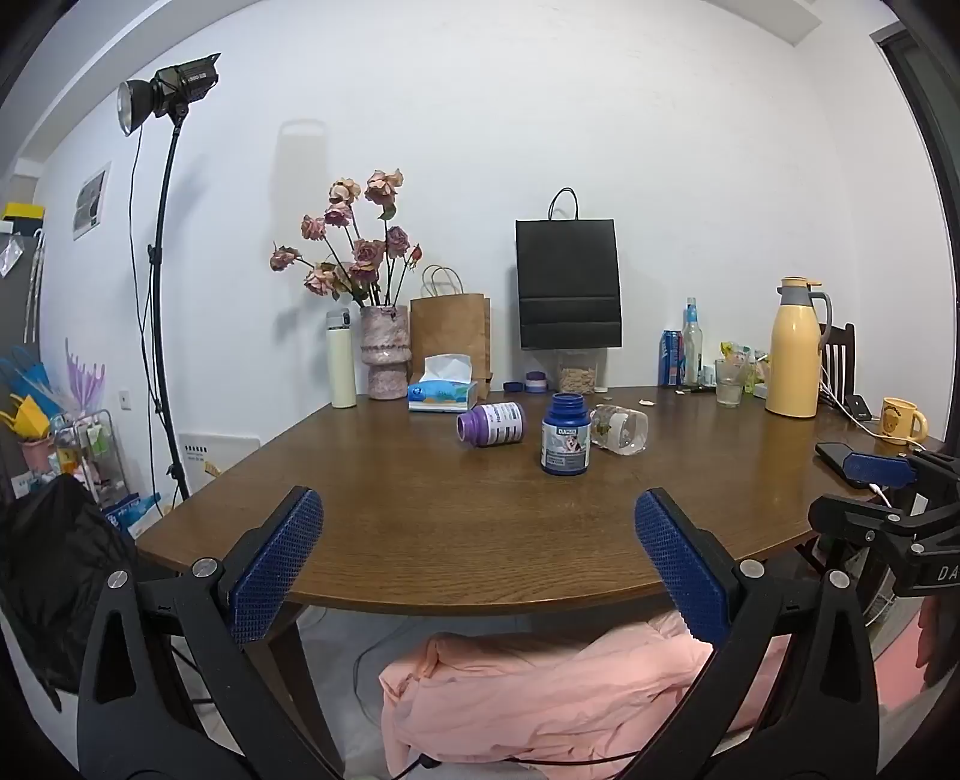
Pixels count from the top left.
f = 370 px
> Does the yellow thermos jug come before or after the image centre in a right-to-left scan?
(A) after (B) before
B
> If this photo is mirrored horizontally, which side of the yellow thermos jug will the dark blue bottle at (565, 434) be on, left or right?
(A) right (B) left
A
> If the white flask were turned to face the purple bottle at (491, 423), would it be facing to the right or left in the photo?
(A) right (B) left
A
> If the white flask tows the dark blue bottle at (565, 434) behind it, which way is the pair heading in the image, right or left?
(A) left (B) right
A
